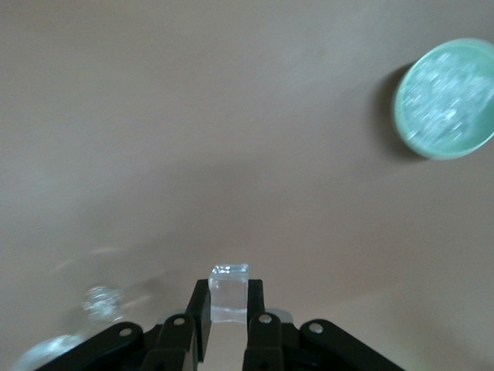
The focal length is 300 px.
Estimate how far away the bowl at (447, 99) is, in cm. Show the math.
Physical size ≈ 13.9 cm
Edges: (442, 43), (442, 159)
Size in the image = 159 - 43 = 116 px
Depth = focal length * physical size / size in the image = 300 * 13.9 / 116 = 35.9 cm
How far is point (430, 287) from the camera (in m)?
0.468
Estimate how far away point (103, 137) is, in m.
0.432
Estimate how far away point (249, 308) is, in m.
0.127
